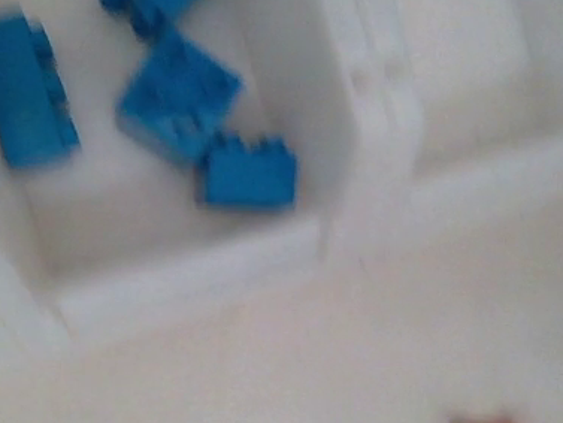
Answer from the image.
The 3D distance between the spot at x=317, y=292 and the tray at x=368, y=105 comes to 99 mm.
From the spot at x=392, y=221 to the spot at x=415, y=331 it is 72 mm.
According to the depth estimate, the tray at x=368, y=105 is 168 mm from the camera.
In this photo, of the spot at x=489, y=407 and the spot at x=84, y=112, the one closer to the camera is the spot at x=84, y=112.
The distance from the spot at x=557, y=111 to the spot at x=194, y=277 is 175 mm.
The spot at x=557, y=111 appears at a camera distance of 266 mm.
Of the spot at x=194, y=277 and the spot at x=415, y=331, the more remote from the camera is the spot at x=415, y=331.
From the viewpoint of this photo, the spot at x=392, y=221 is 205 mm away.
